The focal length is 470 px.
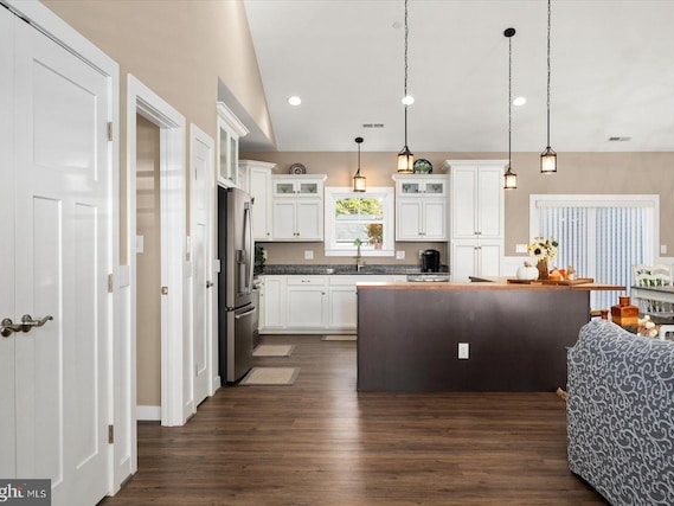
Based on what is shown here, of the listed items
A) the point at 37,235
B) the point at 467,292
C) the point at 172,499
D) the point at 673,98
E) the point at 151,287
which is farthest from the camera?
the point at 673,98

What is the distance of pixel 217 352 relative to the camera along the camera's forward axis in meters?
4.17

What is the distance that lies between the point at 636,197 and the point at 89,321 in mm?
7523

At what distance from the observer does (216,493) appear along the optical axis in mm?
2333

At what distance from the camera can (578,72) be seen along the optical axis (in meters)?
5.67

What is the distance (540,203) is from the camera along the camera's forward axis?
7.15 m

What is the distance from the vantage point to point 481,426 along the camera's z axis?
3.22 meters

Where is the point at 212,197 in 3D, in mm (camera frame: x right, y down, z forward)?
(-1046, -469, 4023)

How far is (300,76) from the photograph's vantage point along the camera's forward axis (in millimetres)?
5868

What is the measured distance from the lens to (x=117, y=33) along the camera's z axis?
2.45 m

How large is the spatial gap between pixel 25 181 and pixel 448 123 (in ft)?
19.0

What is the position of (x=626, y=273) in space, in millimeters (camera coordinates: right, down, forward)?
(4481, 313, 7237)

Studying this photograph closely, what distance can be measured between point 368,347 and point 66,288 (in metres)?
2.64

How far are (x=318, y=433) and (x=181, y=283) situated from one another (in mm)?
1386

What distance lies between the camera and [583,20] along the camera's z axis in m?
5.01

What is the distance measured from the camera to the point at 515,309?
412 centimetres

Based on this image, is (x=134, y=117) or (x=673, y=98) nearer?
(x=134, y=117)

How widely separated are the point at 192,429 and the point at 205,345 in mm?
807

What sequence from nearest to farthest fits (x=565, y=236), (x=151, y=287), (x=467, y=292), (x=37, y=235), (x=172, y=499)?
1. (x=37, y=235)
2. (x=172, y=499)
3. (x=151, y=287)
4. (x=467, y=292)
5. (x=565, y=236)

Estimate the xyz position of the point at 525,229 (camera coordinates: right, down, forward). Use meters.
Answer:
(2.86, -0.36, 7.13)

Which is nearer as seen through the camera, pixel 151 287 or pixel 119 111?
pixel 119 111

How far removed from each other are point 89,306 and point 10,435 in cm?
66

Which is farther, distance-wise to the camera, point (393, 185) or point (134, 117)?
point (393, 185)
